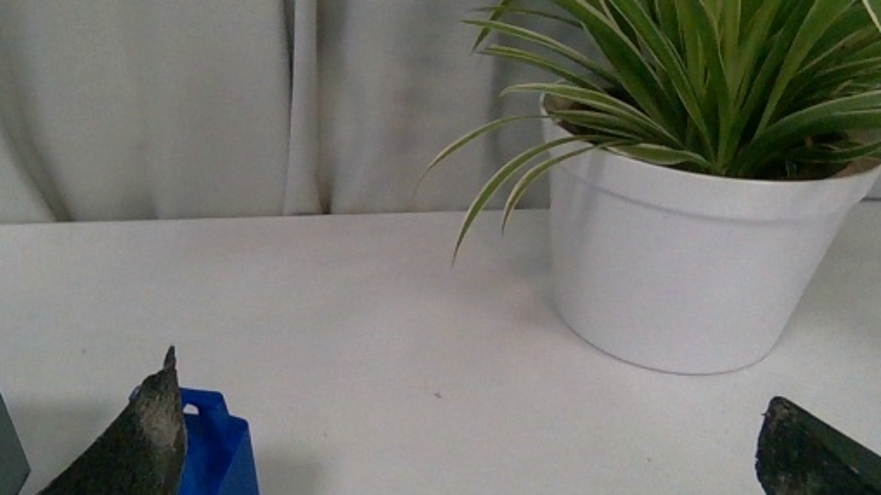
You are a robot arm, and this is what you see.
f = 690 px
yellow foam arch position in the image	not found
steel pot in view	no
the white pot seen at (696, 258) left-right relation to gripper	right
